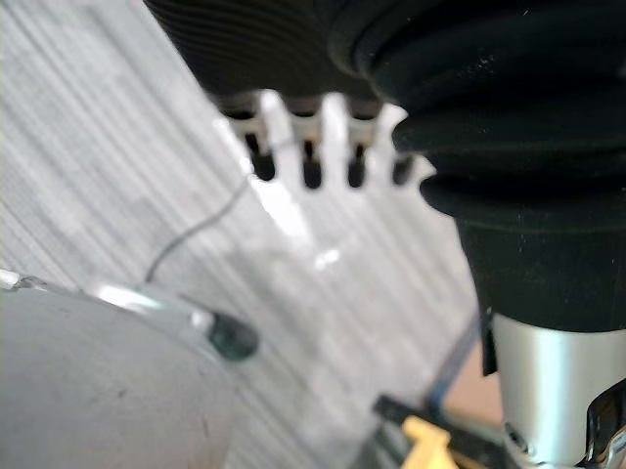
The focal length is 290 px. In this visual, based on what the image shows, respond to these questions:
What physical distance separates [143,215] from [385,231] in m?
0.507

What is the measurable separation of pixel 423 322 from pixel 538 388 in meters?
0.689

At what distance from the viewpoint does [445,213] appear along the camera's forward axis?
0.227 feet

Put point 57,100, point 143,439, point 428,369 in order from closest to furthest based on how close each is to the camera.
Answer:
point 143,439 < point 57,100 < point 428,369

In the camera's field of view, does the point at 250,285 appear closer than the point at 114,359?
No

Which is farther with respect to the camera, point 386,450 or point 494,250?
point 386,450

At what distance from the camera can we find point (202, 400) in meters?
0.165

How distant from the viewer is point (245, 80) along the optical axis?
0.272 feet

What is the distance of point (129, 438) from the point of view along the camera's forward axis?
0.348 feet

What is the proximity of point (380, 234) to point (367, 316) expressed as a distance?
0.192 m

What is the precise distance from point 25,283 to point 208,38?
14.0 cm

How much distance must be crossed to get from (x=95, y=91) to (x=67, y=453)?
0.617m

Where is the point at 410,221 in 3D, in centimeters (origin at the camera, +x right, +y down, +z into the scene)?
(22.5, -5.2, 75.4)

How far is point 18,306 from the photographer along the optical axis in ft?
0.340

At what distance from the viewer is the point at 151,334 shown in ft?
0.518

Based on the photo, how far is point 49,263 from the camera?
451mm

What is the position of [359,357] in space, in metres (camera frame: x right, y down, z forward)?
(0.081, 0.249, 0.637)

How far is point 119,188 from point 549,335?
602 mm

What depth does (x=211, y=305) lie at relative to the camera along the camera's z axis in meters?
0.534

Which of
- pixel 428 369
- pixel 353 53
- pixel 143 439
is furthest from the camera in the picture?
pixel 428 369

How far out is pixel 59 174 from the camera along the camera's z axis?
475 millimetres

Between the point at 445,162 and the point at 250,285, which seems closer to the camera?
the point at 445,162

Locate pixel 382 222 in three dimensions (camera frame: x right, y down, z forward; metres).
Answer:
(0.147, -0.047, 0.715)
